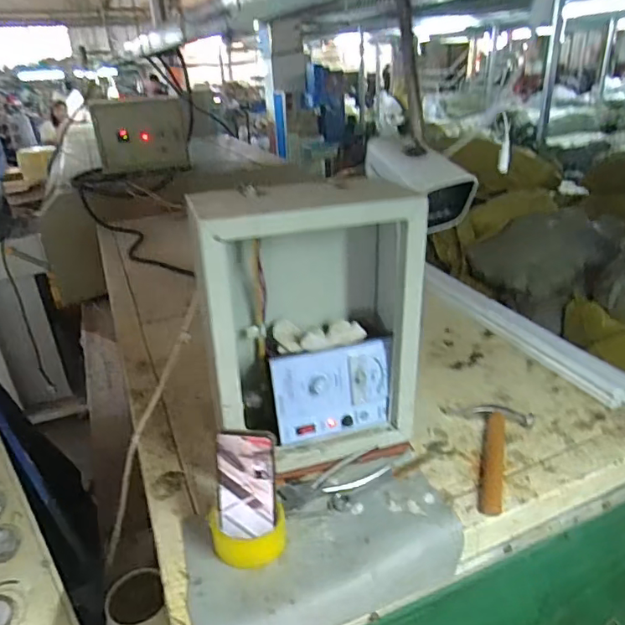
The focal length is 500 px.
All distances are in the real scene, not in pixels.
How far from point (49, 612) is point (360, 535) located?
584 mm

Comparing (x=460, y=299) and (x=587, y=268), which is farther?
(x=587, y=268)

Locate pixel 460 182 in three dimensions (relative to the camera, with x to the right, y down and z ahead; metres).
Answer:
(0.204, -0.180, 0.694)

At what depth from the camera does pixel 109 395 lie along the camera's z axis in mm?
1637

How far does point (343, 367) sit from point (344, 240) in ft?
0.694

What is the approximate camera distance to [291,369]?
75.1 centimetres

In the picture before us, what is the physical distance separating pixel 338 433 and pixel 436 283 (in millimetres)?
658

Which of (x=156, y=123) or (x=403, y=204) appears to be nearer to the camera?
(x=403, y=204)

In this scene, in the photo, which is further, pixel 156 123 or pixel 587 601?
pixel 156 123

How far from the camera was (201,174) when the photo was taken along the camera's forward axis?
7.449 feet

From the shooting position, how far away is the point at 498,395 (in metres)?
0.943

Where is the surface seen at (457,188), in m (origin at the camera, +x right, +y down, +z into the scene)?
(0.207, -0.177, 0.721)

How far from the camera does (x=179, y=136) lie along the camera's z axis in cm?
223.2

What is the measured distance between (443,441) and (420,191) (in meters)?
0.411

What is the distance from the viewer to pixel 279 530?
0.650 m

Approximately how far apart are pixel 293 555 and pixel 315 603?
6.7 cm

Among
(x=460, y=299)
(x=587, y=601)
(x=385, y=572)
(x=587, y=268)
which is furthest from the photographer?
(x=587, y=268)

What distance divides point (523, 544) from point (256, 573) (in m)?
0.382

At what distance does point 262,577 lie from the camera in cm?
62.4

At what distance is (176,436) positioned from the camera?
34.65 inches

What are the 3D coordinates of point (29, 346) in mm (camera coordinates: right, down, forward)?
(-1290, 155, 2294)

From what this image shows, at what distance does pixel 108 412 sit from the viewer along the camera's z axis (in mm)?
1566

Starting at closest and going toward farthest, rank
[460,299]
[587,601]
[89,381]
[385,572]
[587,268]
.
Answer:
[385,572]
[587,601]
[460,299]
[89,381]
[587,268]
